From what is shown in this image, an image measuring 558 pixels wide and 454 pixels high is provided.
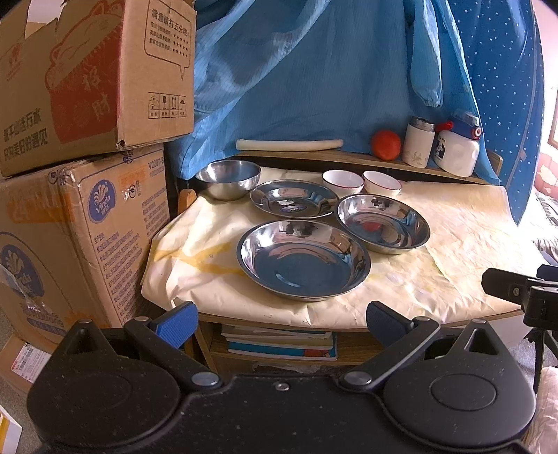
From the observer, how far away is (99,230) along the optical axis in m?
0.205

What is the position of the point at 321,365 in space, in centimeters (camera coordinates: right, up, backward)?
(5.8, -20.4, -38.3)

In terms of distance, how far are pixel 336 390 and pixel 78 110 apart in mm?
283

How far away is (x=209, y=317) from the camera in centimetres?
27.2

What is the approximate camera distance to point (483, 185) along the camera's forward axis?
0.540m

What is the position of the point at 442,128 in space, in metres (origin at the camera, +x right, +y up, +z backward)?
(0.380, 0.265, -0.509)

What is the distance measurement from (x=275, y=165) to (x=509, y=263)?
0.541m

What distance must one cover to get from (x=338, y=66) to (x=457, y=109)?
32.2 cm

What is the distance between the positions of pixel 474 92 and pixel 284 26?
557 millimetres

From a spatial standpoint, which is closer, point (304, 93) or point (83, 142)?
point (83, 142)

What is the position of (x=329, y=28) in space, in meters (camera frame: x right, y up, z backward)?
(0.095, 0.443, -0.418)

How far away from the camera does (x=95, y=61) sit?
14.8 centimetres

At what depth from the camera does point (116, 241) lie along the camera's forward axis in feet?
0.778

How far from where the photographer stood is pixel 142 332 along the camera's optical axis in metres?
0.080

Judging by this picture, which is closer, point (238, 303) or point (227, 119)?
point (238, 303)

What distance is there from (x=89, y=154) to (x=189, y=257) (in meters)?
0.174

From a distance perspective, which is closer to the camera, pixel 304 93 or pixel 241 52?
pixel 241 52

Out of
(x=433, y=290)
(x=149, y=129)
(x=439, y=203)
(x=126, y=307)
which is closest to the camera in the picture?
(x=149, y=129)

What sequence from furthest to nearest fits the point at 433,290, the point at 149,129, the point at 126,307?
the point at 433,290, the point at 126,307, the point at 149,129

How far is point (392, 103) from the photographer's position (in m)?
0.495

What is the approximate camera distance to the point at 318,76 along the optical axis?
1.580 feet

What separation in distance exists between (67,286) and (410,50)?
708 millimetres

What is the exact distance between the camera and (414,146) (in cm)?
51.6
